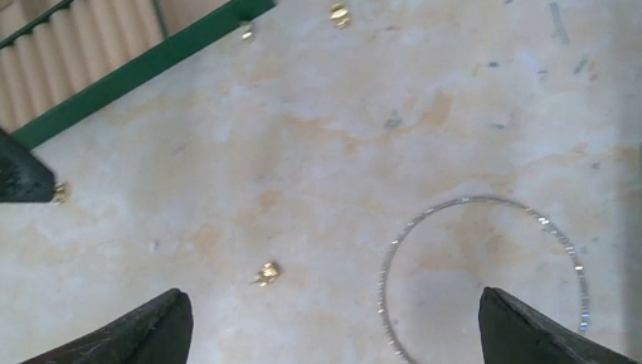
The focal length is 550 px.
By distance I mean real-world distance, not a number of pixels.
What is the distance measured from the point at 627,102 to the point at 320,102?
0.544 feet

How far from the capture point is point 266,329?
0.321m

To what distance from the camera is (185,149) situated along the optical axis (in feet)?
1.170

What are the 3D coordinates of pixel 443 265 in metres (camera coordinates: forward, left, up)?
(0.290, -0.067, -0.045)

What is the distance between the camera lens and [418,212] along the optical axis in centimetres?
29.9

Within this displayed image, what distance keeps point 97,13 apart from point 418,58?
21.3 centimetres

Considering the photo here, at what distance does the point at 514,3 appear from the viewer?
0.297 metres

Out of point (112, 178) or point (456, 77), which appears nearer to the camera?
point (456, 77)

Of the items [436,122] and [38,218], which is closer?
[436,122]

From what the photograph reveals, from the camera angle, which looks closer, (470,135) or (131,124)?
(470,135)

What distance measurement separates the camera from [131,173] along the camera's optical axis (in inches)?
14.54

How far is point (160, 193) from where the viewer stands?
14.15 inches

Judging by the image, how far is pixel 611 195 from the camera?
0.266m

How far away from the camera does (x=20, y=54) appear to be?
1.282ft

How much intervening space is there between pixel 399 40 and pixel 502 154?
0.088 m

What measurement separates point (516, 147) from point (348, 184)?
0.095 m

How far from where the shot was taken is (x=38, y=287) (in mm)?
385

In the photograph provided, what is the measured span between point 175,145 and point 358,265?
14.5 cm

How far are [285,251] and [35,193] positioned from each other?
0.134m

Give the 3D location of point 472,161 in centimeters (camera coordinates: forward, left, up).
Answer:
(29.3, -8.2, 1.1)

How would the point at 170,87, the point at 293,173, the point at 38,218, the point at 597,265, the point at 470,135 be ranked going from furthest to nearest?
the point at 38,218, the point at 170,87, the point at 293,173, the point at 470,135, the point at 597,265

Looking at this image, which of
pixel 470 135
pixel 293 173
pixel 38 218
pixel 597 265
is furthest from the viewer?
pixel 38 218

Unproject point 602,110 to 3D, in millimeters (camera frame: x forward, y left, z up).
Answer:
(274, -144, 37)
